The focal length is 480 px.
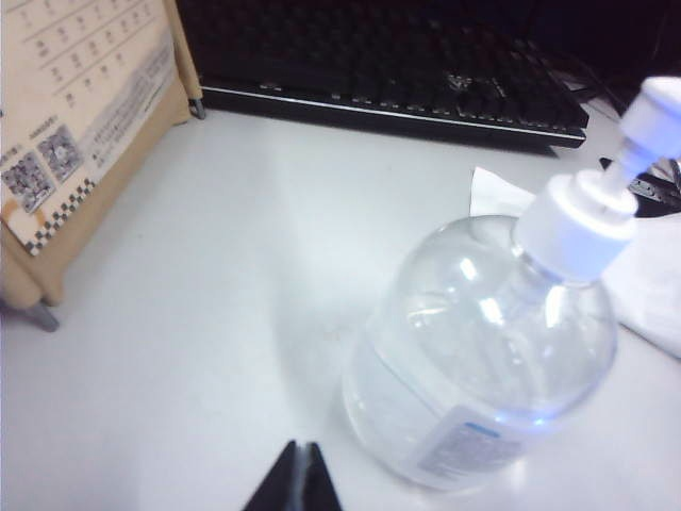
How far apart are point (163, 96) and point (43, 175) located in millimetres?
113

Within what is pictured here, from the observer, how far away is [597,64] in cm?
65.8

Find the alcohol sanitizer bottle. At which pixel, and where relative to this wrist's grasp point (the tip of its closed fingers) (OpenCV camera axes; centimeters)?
[479,352], offset (4.9, -0.9, 5.2)

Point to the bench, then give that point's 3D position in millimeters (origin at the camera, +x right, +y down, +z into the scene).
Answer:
(214, 320), at (-64, 30, 229)

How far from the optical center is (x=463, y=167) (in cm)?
40.1

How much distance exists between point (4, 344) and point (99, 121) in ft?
0.345

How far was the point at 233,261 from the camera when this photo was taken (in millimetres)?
258

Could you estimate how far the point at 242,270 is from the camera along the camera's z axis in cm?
25.5

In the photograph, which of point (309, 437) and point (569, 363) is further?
point (309, 437)

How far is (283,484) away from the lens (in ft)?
0.269

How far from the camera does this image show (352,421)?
0.695 feet

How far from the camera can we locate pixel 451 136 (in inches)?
16.55

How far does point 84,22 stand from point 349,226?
0.171 meters

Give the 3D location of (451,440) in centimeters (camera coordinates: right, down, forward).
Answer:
(3.5, 6.2, 16.5)

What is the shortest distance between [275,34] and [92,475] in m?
0.320

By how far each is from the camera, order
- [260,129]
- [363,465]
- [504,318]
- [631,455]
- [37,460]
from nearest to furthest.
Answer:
1. [504,318]
2. [37,460]
3. [363,465]
4. [631,455]
5. [260,129]

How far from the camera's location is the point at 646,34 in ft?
1.988

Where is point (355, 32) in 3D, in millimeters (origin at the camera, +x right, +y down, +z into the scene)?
(5, -190, 411)

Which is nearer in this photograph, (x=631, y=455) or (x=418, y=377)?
(x=418, y=377)
